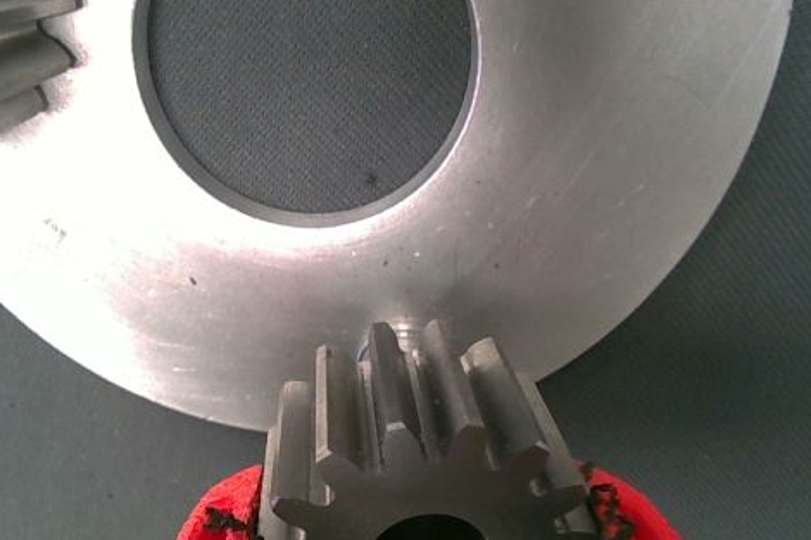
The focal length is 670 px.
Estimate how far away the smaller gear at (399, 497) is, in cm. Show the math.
Actual size ≈ 3.9 cm
Opposite edges: (259, 526), (572, 462)
Size in the image = √((572 − 259)² + (526 − 462)²) = 319 px
Distance = focal length × actual size ÷ size in the image = 670 × 3.9 ÷ 319 = 8.2 cm
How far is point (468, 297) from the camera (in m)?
0.116
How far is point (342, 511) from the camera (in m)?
0.077
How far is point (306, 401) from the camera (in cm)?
9.3
